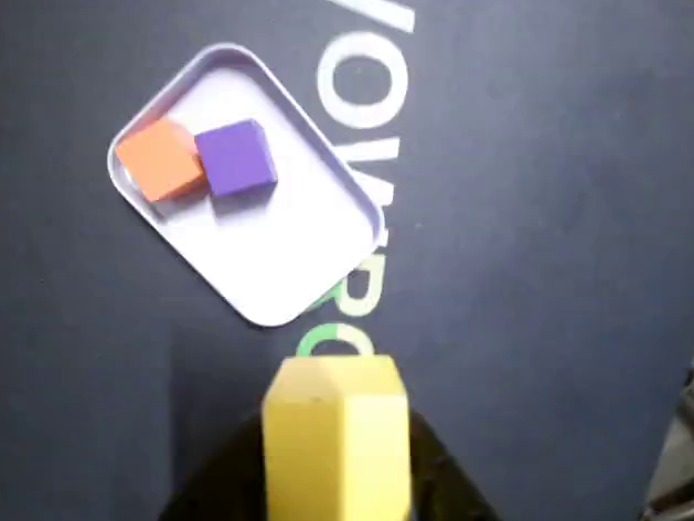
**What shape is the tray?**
It is a rectangle with rounded corners.

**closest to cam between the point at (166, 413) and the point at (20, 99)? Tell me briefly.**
The point at (20, 99) sits closer.

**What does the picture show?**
A wrist-camera view shows a yellow block close to the camera above a dark surface with printed lettering, where a pale tray holds an orange block and a purple block.

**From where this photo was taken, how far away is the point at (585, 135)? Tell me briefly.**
I'd say 19.1 centimetres.

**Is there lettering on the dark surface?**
Yes, large pale letters are printed on it.

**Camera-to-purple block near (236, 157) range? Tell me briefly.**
Around 15.8 centimetres.

